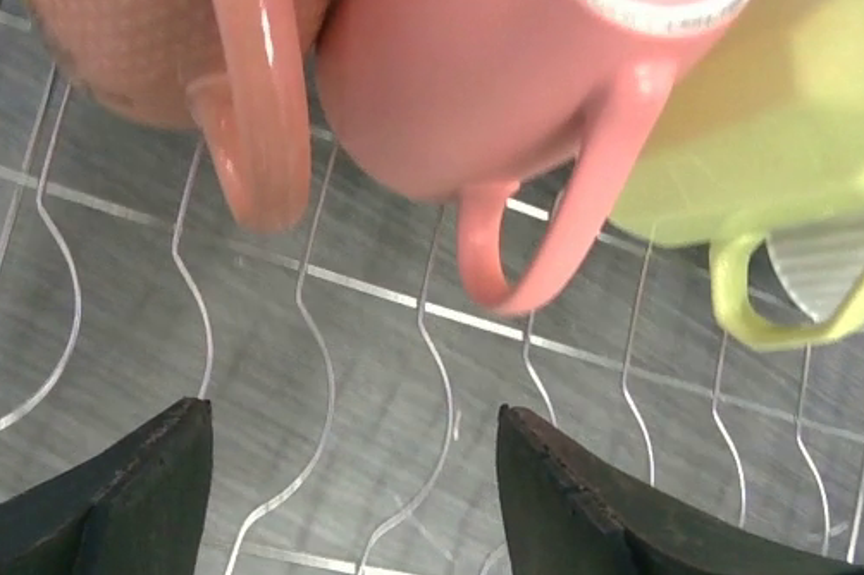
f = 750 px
How should I move, left or right, to get my gripper in line with the mug at (525,16)?
right

